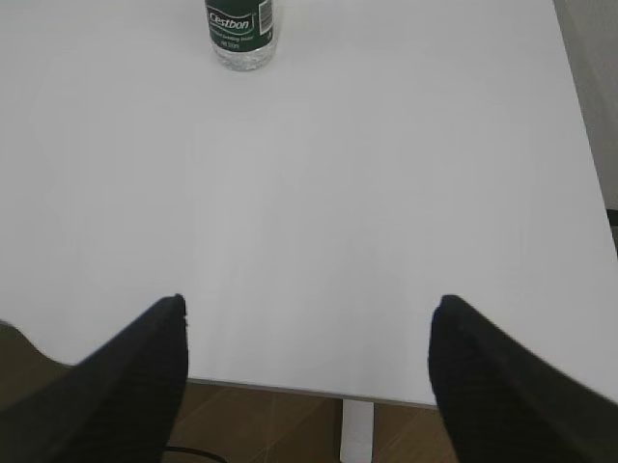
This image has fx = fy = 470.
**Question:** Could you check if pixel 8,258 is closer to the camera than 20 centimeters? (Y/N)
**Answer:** N.

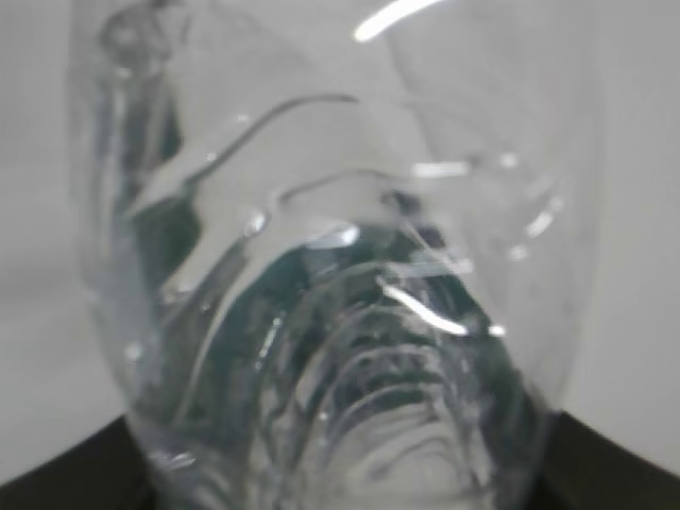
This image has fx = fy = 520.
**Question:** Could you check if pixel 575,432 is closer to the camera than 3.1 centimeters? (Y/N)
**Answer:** N.

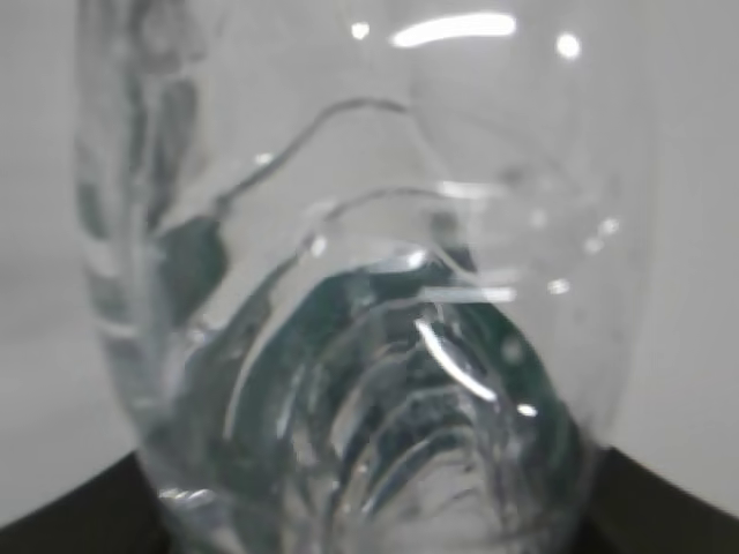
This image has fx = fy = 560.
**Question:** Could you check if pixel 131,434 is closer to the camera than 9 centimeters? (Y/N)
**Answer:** N.

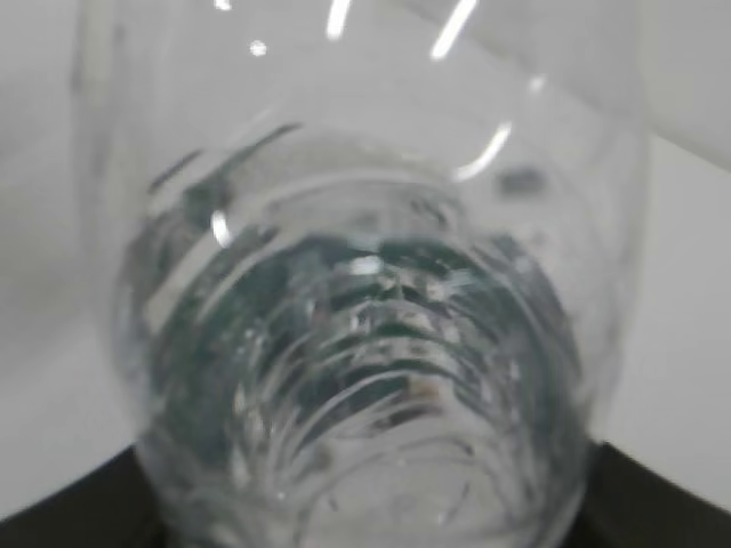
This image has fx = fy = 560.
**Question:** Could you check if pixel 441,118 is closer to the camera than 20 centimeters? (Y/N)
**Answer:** N.

